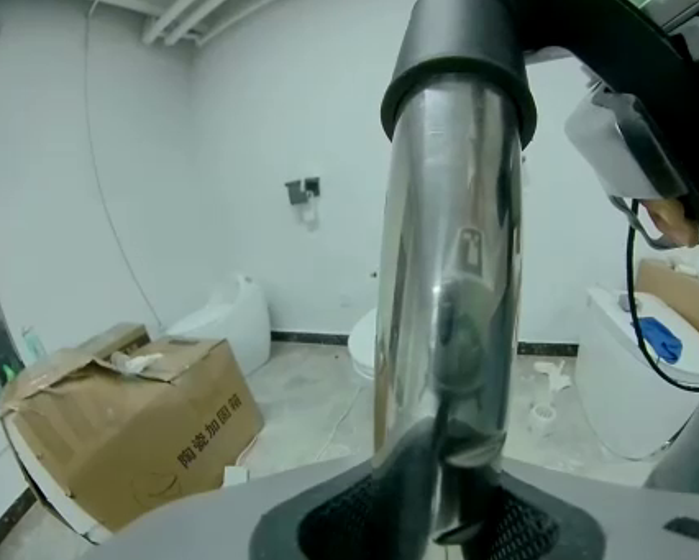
distance from camera to the chrome wand at pixel (452, 242) ... 0.07 m
closer one (the spot at (328, 431), the spot at (256, 225)) ... the spot at (328, 431)
distance between the chrome wand at pixel (452, 242) and the spot at (328, 431) ... 1.14 m
the spot at (586, 273) → the spot at (325, 174) length ... 1.60 m
